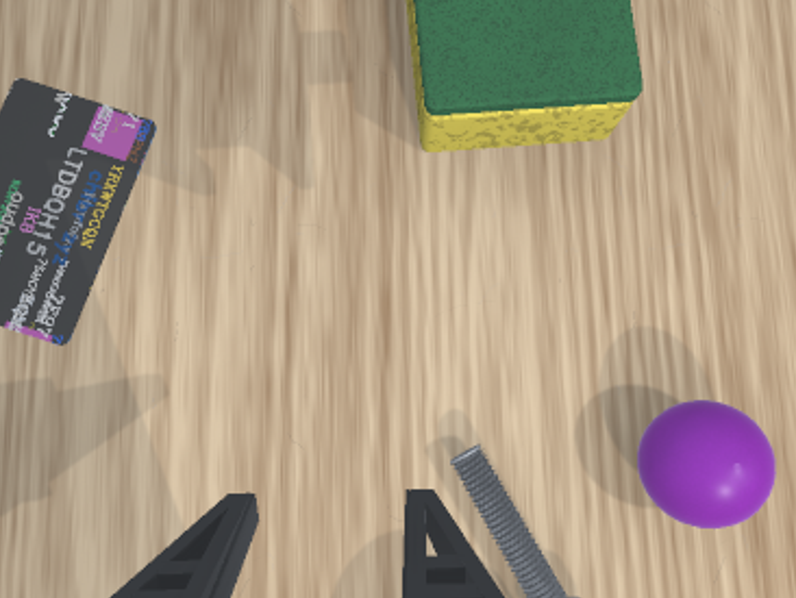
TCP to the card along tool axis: 12.7 cm
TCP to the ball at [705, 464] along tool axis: 6.1 cm
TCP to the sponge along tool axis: 12.9 cm
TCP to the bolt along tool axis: 6.5 cm
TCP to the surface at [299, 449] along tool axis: 9.1 cm
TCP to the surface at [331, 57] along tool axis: 16.2 cm
